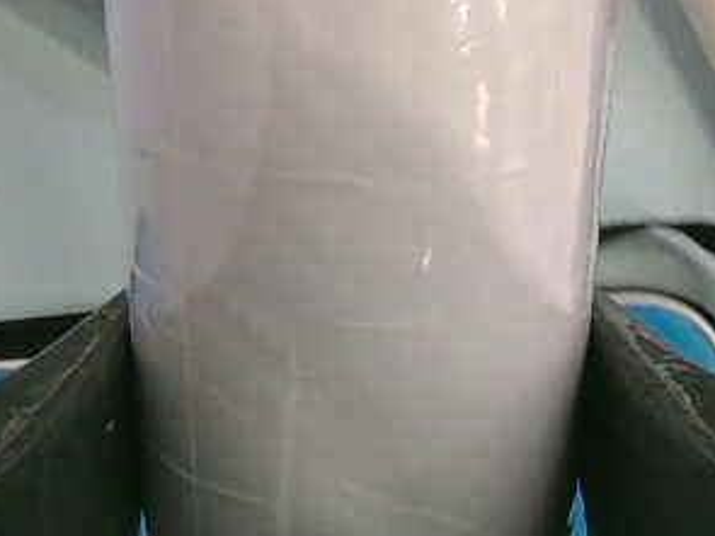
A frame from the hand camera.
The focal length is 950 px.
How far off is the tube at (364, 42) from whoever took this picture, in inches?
3.5
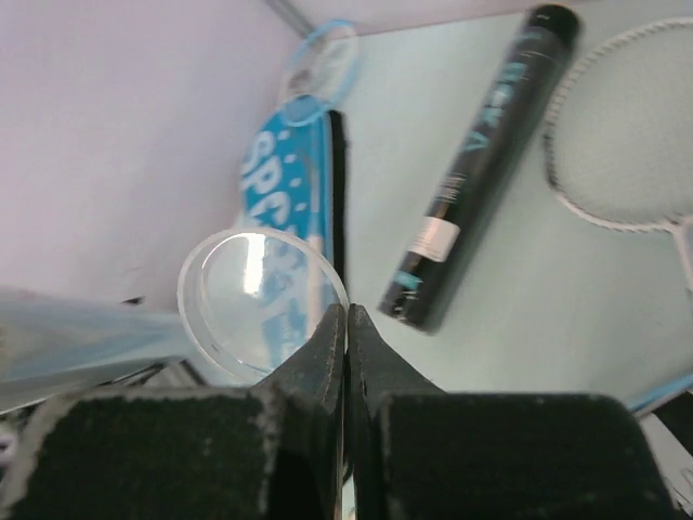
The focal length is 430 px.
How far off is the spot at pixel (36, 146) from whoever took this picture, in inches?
26.3
